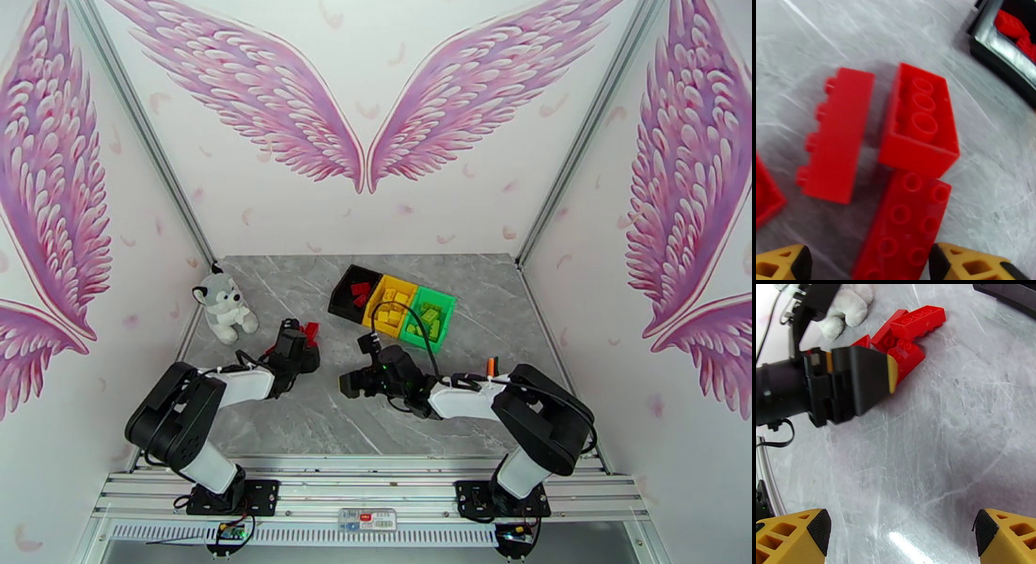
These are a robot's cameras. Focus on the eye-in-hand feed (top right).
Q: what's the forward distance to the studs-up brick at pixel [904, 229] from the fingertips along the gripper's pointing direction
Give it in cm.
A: 0.5 cm.
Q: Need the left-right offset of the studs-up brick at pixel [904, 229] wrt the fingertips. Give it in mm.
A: Roughly 13 mm right.
